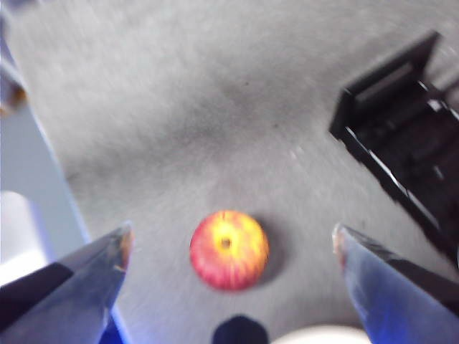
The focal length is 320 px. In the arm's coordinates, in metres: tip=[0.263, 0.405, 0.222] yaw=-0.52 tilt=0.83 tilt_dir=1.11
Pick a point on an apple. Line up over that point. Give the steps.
Apple: pixel (229, 249)
Going straight down, the gripper lands at: (244, 281)
Error right in the image ≈ -0.013 m
Error up in the image ≈ 0.025 m
Image right, in the arm's axes = (cos(yaw), sin(yaw)) = (cos(-0.52), sin(-0.52)) = (0.868, -0.497)
Image up, in the arm's axes = (-sin(yaw), cos(yaw)) = (0.497, 0.868)
Move = error right × image right + error up × image up = -0.013 × (0.868, -0.497) + 0.025 × (0.497, 0.868) = (0.001, 0.028) m
Target = tip + move = (0.263, 0.405) + (0.001, 0.028) = (0.264, 0.433) m
Length of the move = √(0.001² + 0.028²) = 0.028 m
Already lined up (within 0.02 m)? 0.028 ≥ 0.02, so no
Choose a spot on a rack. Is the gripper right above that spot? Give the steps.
Rack: pixel (402, 136)
Going straight down, the gripper lands at: (244, 281)
Error right in the image ≈ 0.166 m
Error up in the image ≈ 0.149 m
Image right, in the arm's axes = (cos(yaw), sin(yaw)) = (cos(-0.52), sin(-0.52)) = (0.868, -0.497)
Image up, in the arm's axes = (-sin(yaw), cos(yaw)) = (0.497, 0.868)
Move = error right × image right + error up × image up = 0.166 × (0.868, -0.497) + 0.149 × (0.497, 0.868) = (0.218, 0.047) m
Target = tip + move = (0.263, 0.405) + (0.218, 0.047) = (0.481, 0.452) m
Length of the move = √(0.218² + 0.047²) = 0.223 m
Lined up (within 0.02 m)? 0.223 ≥ 0.02, so no
